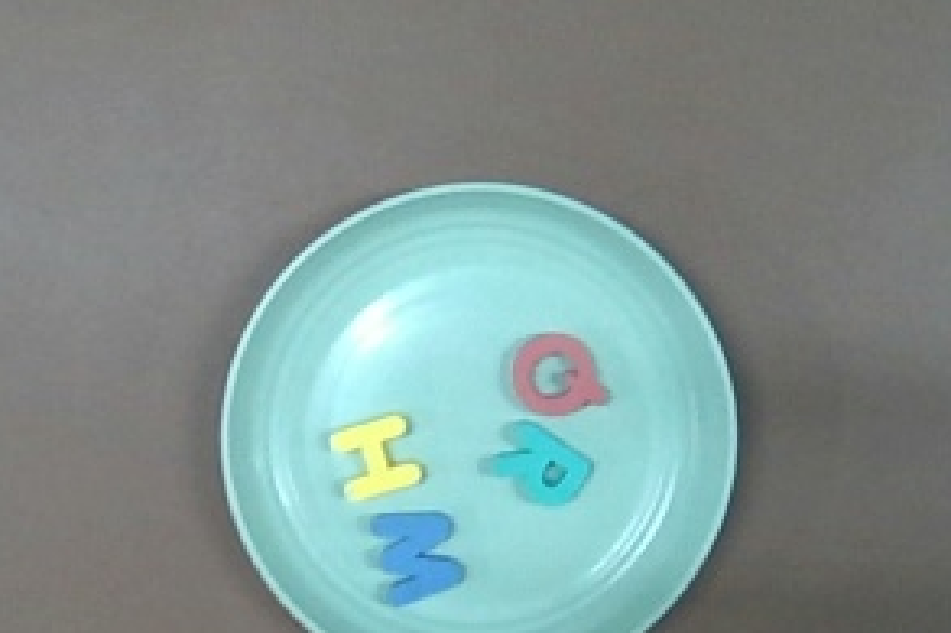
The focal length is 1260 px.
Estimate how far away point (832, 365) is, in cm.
49.7
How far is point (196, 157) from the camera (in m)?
0.508
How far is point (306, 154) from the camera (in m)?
0.504
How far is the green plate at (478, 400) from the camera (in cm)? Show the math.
Actual size ≈ 20.0 cm
Edges: (297, 619), (660, 256)
Apparent size = √((660 − 297)² + (619 − 256)²) = 513 px
Depth = focal length × actual size / apparent size = 1260 × 20.0 / 513 = 49.1 cm
